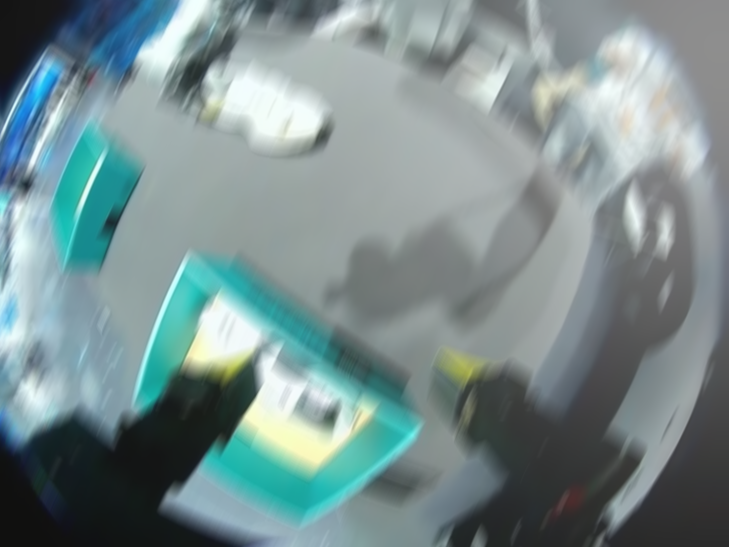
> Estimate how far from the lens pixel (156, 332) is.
24.8 cm
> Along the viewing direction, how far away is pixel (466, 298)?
39.5 cm
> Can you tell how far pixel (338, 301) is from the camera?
39.1 cm
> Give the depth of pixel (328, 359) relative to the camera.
29.1 cm
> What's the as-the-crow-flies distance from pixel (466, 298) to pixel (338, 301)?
22.3 cm
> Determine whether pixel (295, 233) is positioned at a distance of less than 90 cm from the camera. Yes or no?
yes
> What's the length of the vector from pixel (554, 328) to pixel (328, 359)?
49.3 cm
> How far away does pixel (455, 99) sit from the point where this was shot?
40.1 cm
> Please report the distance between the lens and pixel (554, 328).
39.7 cm
